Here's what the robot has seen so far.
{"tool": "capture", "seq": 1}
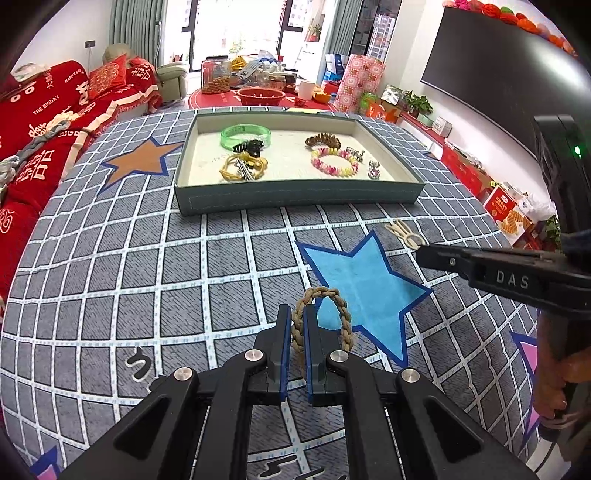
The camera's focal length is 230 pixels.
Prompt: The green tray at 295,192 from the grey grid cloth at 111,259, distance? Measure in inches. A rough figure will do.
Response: I'd say 7 inches.

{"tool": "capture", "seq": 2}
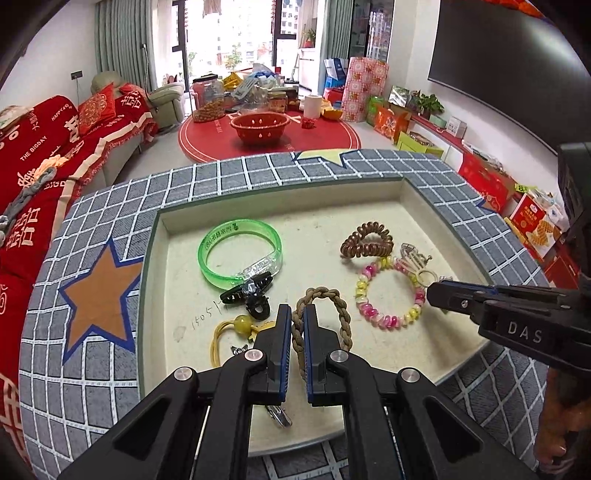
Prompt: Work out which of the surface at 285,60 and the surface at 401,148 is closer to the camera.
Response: Going with the surface at 401,148.

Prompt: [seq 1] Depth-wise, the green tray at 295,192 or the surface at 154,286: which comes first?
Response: The surface at 154,286 is nearer the lens.

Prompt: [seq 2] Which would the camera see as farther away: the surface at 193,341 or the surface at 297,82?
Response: Probably the surface at 297,82.

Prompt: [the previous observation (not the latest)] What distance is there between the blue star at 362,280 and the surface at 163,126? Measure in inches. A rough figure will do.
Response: Looks like 17 inches.

